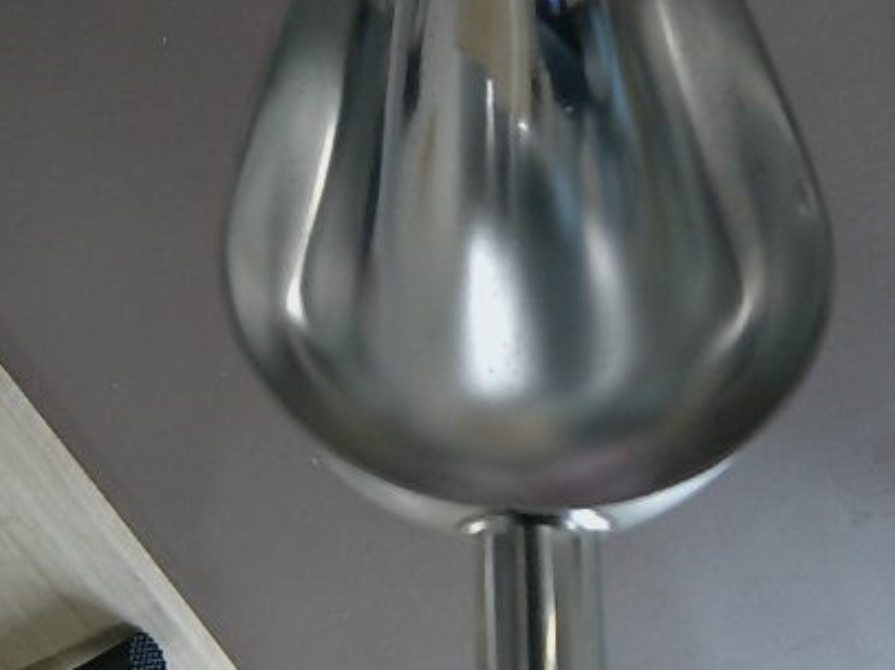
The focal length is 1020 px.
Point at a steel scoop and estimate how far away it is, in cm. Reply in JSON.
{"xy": [530, 252], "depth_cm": 11.3}
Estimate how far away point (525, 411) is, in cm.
11.5
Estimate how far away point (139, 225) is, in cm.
40.0
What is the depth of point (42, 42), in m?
0.362
